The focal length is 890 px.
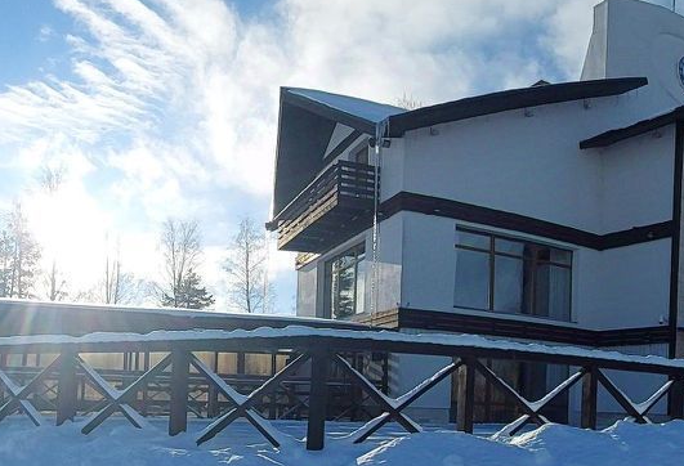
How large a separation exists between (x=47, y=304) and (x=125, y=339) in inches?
363

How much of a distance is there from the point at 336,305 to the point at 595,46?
11308mm

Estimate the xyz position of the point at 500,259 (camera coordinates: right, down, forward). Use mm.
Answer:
(4048, 682, 22473)

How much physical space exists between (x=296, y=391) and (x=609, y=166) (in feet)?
37.7

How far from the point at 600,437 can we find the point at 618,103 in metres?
18.7

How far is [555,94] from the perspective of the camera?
22313 mm

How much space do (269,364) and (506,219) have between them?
6.61m

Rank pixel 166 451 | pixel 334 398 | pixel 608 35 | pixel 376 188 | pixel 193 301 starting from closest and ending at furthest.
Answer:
pixel 166 451 → pixel 334 398 → pixel 376 188 → pixel 608 35 → pixel 193 301

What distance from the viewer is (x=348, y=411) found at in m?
17.9

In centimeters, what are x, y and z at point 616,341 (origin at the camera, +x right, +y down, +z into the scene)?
(717, 288, 2278)

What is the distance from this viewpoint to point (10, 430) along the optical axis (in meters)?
8.68

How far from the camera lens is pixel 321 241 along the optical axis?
2695 cm

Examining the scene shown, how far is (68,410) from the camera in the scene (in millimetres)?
8850

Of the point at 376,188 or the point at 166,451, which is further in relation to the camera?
the point at 376,188

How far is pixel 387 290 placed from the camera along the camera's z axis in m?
21.4

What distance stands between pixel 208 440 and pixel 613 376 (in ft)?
49.0

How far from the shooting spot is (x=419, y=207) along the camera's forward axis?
68.9 ft

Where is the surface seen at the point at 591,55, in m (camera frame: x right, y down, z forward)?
(7.92, -5.61, 27.07)

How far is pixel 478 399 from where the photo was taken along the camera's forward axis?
66.0 ft

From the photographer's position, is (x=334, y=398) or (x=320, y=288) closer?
(x=334, y=398)

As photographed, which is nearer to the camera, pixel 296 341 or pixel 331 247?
pixel 296 341

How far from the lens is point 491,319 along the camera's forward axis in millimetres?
21781

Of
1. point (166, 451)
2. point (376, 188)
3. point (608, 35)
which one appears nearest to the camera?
point (166, 451)
